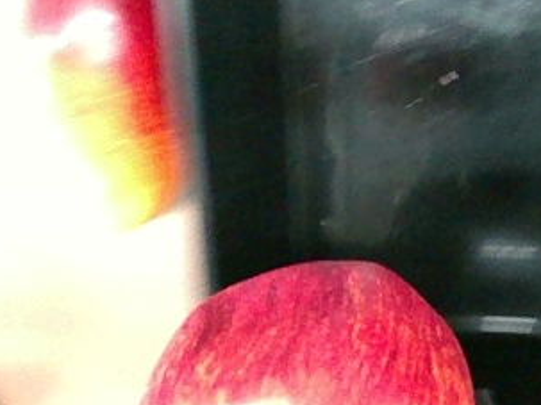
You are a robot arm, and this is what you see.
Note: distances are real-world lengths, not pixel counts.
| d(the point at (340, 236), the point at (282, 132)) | 2.2 in. |
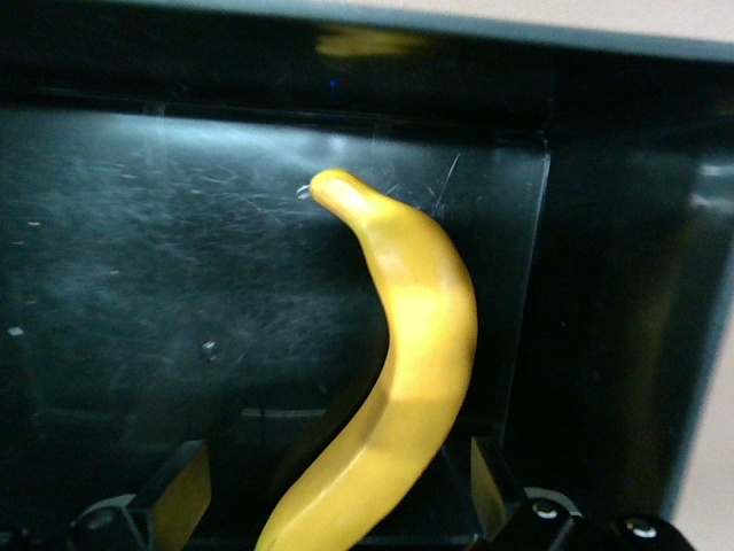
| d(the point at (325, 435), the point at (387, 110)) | 6.2 in. |
